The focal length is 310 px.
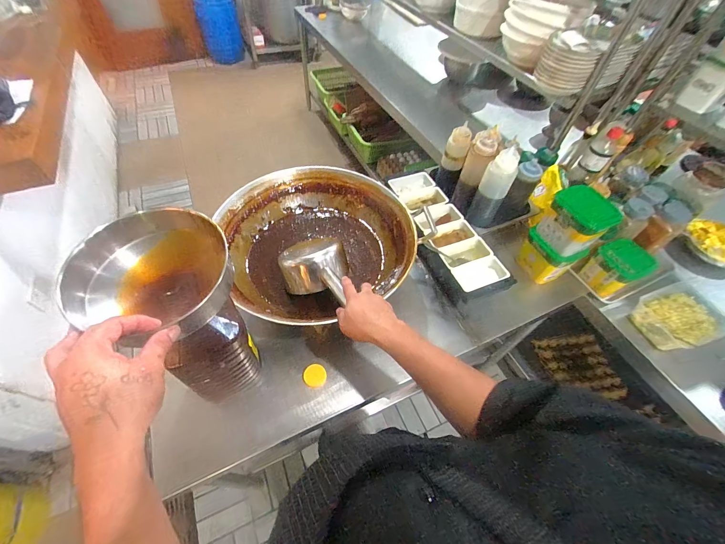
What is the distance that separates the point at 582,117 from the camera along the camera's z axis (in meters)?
1.120

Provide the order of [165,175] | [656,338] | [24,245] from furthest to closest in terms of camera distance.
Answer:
[165,175] > [24,245] > [656,338]

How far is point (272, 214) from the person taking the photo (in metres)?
0.872

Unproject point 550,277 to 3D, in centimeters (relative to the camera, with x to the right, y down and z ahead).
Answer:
(64.3, 2.0, 106.9)

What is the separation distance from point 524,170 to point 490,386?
2.328ft

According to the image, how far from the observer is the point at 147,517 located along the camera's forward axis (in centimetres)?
26.7

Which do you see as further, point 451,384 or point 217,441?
point 217,441

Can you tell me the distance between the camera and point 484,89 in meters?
1.637

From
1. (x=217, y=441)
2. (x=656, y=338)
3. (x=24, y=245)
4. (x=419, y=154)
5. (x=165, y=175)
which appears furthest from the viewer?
(x=165, y=175)

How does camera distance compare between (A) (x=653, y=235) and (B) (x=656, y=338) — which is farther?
(A) (x=653, y=235)

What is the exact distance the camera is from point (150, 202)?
2.048 metres

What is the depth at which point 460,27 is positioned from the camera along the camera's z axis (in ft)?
4.291

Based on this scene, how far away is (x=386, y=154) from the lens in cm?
209.7

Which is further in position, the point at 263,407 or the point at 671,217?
the point at 671,217

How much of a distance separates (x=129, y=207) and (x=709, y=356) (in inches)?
109.51

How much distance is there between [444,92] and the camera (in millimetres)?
1756

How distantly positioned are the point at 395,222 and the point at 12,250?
4.244 feet

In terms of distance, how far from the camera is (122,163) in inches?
84.92

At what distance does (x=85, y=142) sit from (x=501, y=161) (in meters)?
2.247

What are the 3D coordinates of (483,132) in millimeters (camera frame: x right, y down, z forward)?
(348, -398, 896)

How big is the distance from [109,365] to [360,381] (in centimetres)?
51.6

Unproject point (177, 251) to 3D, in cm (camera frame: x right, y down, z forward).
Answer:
(-26.6, -3.0, 45.1)

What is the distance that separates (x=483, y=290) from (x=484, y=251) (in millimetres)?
120
